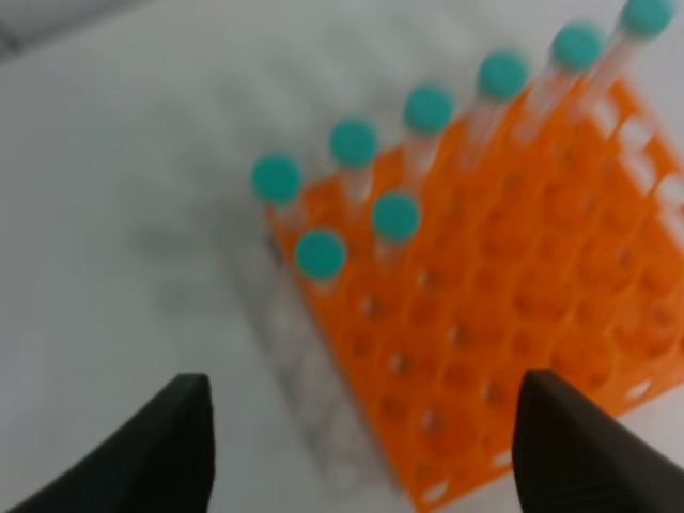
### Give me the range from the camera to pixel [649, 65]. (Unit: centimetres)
approx. 41.8 cm

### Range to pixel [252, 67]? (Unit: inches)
approx. 16.8 in

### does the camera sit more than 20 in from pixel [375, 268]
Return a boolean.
false

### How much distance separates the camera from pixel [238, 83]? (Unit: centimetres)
approx. 42.4 cm

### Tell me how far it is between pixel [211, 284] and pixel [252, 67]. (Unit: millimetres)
approx. 146 mm

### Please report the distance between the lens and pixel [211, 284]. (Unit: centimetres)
approx. 39.4 cm

